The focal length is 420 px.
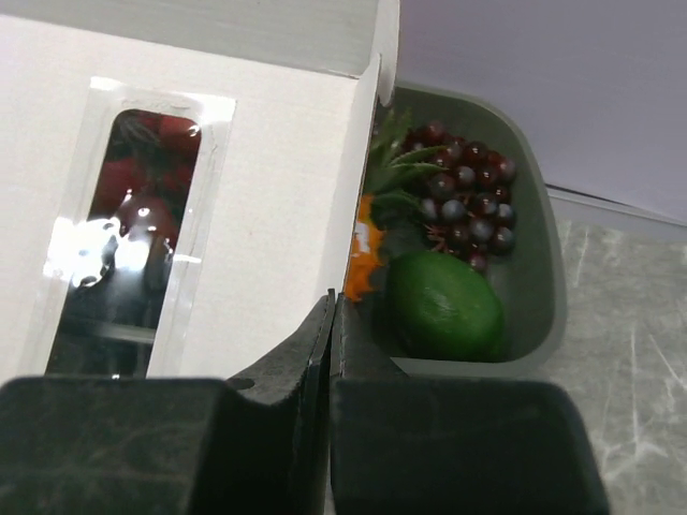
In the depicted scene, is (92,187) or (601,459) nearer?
(92,187)

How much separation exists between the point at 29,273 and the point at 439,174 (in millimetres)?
266

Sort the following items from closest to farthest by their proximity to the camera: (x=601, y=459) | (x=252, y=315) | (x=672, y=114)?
(x=252, y=315), (x=601, y=459), (x=672, y=114)

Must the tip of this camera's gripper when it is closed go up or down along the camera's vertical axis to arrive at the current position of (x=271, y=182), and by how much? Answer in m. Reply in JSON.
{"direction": "up", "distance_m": 0.055}

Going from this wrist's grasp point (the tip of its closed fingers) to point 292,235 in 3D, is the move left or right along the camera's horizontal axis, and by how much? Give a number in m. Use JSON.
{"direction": "left", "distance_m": 0.024}

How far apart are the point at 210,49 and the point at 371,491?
0.238 metres

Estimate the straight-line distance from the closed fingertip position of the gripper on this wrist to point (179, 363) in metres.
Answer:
0.094

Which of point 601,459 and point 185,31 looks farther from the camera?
point 601,459

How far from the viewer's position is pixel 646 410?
304 millimetres

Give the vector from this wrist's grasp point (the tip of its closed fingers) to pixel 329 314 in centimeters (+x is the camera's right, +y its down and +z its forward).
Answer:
(-0.1, -0.1, -2.6)

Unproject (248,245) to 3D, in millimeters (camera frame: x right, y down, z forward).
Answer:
(-50, -5, 206)

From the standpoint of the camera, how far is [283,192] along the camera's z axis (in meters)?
0.210

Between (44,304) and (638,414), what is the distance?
0.380 m

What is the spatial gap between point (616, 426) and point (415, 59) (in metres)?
0.318

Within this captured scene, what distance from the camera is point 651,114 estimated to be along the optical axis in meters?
0.340

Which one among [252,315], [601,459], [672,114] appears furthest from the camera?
[672,114]

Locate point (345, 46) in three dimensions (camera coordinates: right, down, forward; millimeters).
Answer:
(-3, -103, 207)

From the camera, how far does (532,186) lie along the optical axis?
1.066 feet

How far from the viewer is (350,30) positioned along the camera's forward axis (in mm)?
202

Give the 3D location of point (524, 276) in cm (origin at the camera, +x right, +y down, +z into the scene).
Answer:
(12.6, 1.5, 30.7)

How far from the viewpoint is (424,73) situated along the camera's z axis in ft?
1.177

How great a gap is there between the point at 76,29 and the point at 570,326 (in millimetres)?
380

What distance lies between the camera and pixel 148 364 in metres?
0.196

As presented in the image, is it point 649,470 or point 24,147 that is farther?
point 649,470

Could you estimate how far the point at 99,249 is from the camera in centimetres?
20.6

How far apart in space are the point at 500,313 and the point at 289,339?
0.201m

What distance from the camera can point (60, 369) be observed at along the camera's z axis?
0.196m
